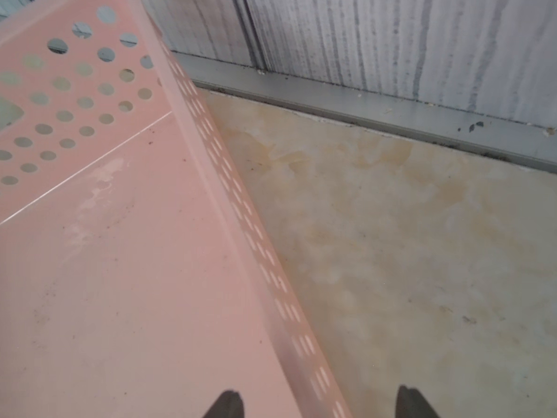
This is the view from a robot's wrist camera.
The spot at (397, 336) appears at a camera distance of 15.5 cm.
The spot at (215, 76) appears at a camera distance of 25.1 cm.
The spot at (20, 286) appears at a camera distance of 23.7 cm.
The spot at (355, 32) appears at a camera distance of 17.5 cm.
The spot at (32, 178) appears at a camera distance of 23.8 cm.
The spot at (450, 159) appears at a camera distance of 17.4 cm.
